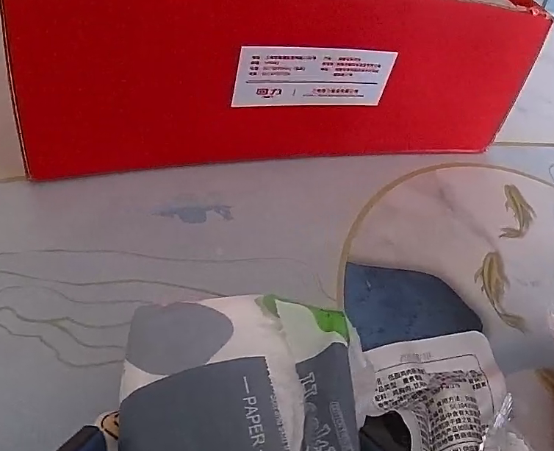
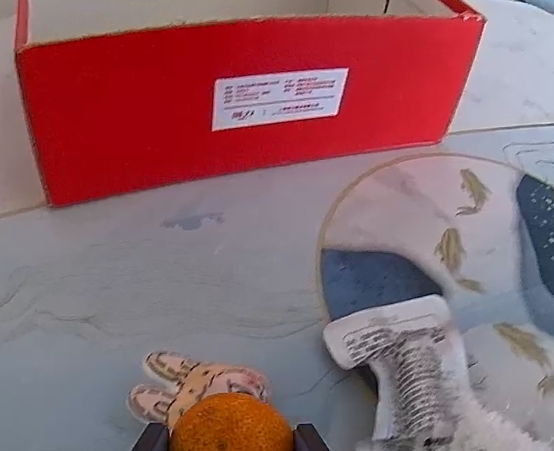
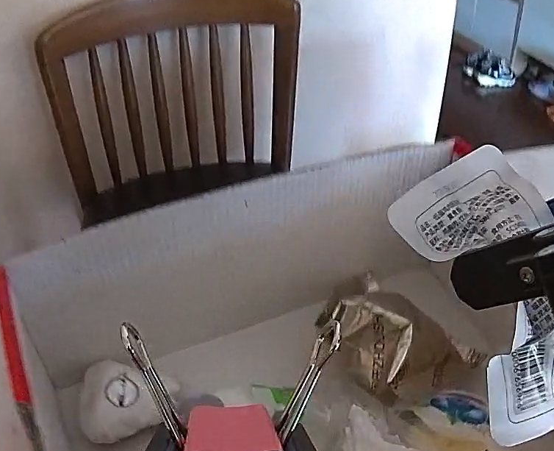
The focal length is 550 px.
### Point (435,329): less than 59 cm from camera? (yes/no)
Yes

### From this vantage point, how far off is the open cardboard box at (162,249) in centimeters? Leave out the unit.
27.6

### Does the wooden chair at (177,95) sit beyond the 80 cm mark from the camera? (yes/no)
Yes

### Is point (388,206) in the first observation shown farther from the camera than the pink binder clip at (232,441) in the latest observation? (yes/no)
Yes

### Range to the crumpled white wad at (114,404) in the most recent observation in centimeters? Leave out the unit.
27.1

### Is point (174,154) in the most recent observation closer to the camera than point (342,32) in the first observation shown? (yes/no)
No

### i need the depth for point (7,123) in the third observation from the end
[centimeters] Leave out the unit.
28.1

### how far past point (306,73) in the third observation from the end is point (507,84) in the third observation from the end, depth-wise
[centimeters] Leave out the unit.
4.2

